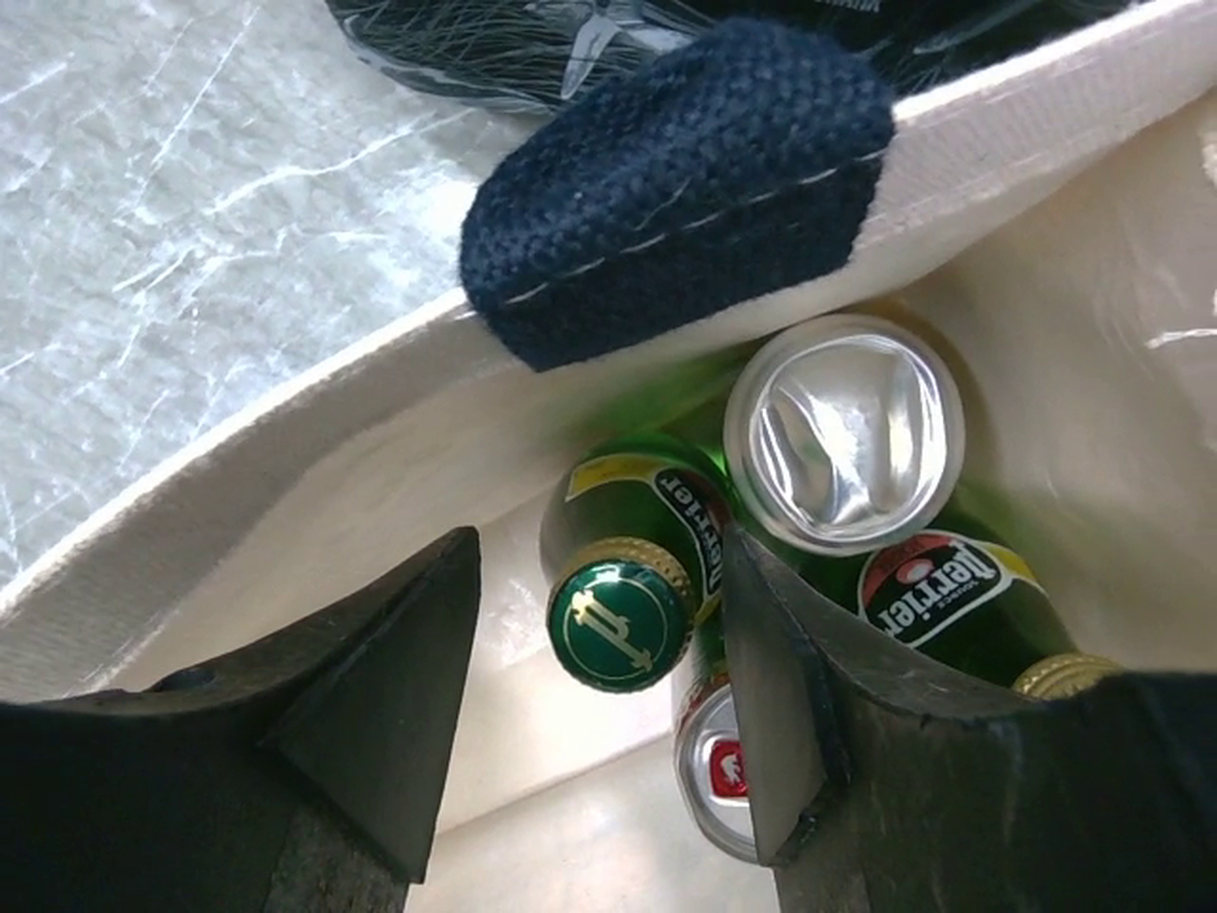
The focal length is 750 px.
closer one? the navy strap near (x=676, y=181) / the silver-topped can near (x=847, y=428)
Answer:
navy strap
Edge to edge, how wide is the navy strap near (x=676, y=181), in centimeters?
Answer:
3.7
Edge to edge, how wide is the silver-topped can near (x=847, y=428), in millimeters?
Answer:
54
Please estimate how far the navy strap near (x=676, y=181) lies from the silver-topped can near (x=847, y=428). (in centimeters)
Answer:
12.1
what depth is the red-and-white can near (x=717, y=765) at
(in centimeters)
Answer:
19.0
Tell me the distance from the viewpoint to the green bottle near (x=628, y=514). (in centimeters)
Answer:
18.5
